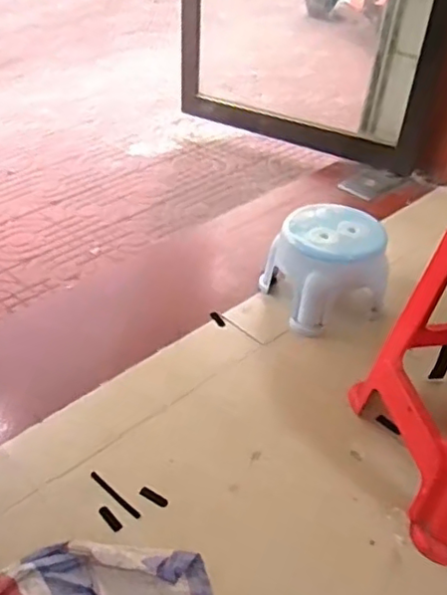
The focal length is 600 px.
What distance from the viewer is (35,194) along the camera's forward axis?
6.161 ft

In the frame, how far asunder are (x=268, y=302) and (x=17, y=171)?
107.5 cm

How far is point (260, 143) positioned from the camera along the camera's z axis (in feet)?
7.089

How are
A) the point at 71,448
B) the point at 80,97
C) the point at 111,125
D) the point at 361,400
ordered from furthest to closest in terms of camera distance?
the point at 80,97
the point at 111,125
the point at 361,400
the point at 71,448

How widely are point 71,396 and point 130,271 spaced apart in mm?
380

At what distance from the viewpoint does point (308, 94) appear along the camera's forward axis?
100.94 inches

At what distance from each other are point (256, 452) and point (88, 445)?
0.316 meters

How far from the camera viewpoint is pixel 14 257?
5.318 feet

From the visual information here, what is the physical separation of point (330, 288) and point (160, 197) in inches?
29.18

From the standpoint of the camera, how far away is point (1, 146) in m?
2.139

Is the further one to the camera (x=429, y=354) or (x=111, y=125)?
(x=111, y=125)

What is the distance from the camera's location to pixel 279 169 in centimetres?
202.7

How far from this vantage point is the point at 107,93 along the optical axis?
8.504ft

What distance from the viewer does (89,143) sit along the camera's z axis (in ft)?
7.156

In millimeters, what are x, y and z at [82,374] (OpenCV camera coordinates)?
(-306, 167, 1246)

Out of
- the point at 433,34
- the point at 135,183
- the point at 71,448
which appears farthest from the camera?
the point at 135,183

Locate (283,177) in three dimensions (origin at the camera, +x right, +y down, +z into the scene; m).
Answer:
(0.184, -0.380, 1.997)

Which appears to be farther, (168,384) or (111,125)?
(111,125)

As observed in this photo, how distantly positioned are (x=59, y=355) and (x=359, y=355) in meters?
0.660

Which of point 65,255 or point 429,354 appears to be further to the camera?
point 65,255

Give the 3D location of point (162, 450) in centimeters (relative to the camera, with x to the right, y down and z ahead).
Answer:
(-11.6, 28.7, 108.4)

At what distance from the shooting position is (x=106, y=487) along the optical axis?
1011 millimetres

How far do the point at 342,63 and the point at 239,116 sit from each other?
83.4 centimetres
